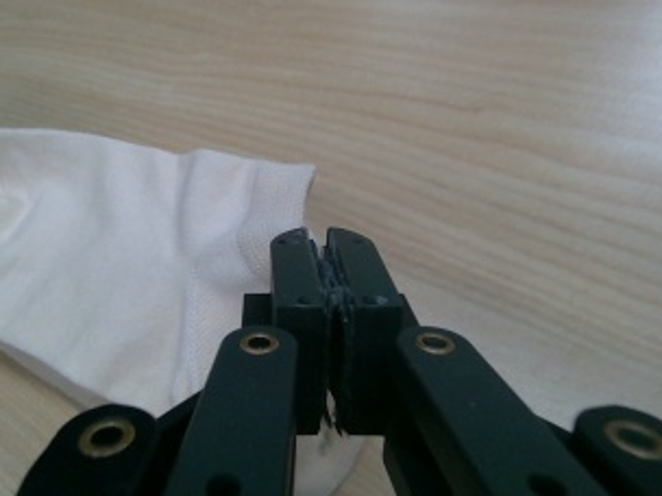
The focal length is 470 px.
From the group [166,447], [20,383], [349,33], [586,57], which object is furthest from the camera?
[349,33]

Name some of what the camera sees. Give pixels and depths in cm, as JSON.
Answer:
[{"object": "cuff", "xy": [279, 214], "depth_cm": 15.0}, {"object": "sock", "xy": [92, 253], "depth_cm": 17.0}]

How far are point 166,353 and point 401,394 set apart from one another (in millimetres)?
101

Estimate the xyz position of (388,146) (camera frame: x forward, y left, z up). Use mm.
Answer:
(199, -23, 42)

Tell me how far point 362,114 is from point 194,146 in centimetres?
7.9

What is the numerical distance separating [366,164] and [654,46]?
127mm

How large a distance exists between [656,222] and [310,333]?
0.138m

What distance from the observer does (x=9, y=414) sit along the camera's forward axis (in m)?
0.158

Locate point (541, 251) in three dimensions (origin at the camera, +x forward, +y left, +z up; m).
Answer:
(0.164, -0.068, -0.001)

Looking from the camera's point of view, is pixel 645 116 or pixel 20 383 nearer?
pixel 20 383

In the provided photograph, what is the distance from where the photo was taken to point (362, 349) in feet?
0.262

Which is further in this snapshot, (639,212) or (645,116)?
(645,116)

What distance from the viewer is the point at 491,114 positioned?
20.0 centimetres

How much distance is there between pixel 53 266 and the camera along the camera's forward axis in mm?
169

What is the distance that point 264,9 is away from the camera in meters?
0.271

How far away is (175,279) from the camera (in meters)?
0.160

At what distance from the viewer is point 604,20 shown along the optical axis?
22.0cm

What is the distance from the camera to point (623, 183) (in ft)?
0.569
